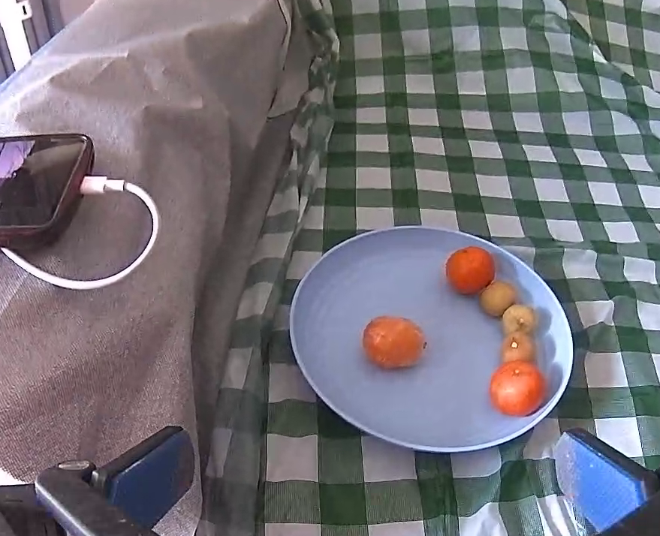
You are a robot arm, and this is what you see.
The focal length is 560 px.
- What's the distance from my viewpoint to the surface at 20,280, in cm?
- It's about 23.3 centimetres away.
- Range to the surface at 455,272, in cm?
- Somewhere near 40.7 centimetres.
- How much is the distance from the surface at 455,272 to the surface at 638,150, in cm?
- That's roughly 33.9 centimetres.
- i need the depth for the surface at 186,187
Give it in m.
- Maybe 0.343 metres.
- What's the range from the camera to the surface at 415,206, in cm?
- 50.1 centimetres, roughly.
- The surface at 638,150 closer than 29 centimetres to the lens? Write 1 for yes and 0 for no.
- 0
